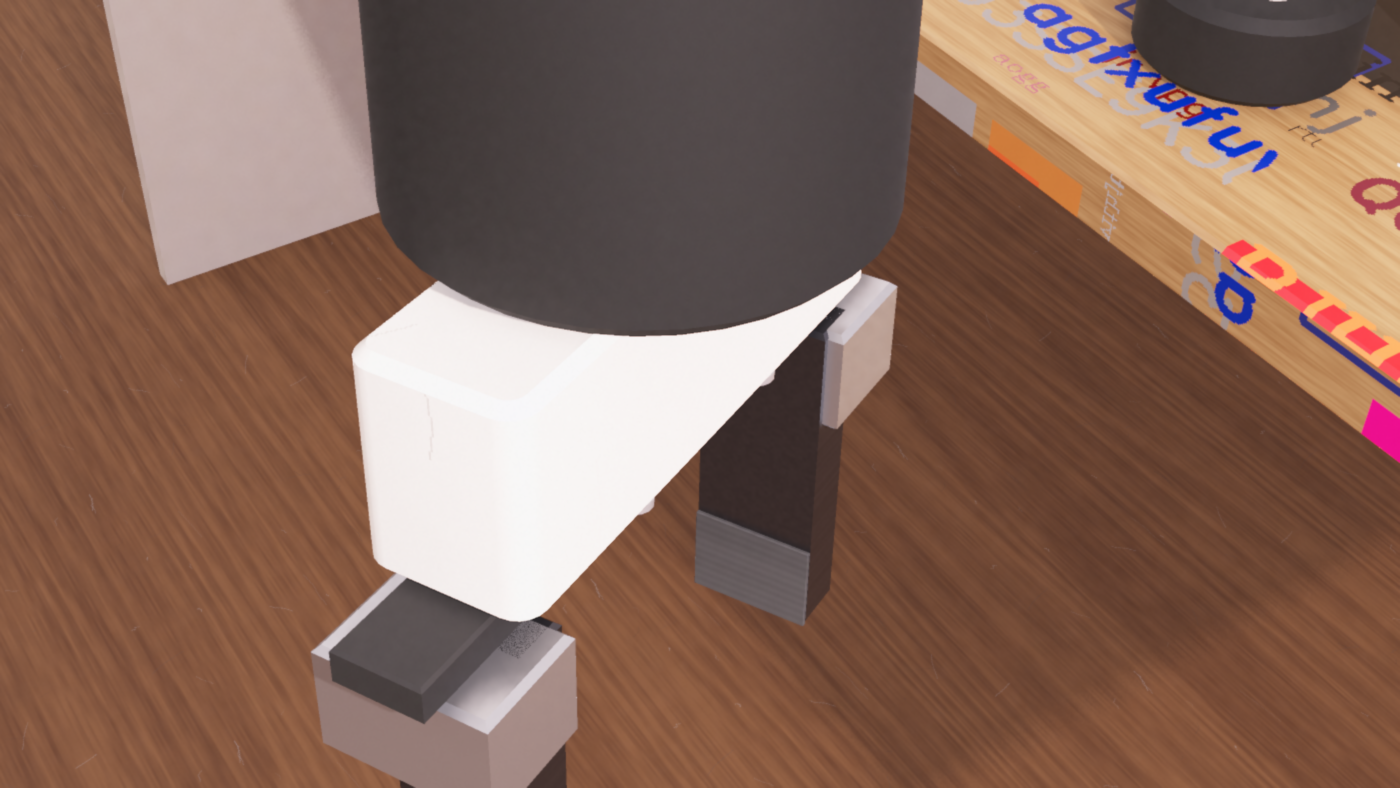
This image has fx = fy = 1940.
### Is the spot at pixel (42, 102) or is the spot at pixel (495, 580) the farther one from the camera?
the spot at pixel (42, 102)

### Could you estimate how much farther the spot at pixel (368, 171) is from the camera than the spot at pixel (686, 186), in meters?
1.791 metres

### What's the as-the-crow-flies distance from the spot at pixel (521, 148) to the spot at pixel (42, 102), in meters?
2.123 metres

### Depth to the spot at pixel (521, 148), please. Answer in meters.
0.215 metres

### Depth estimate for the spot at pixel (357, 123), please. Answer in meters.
1.964 metres

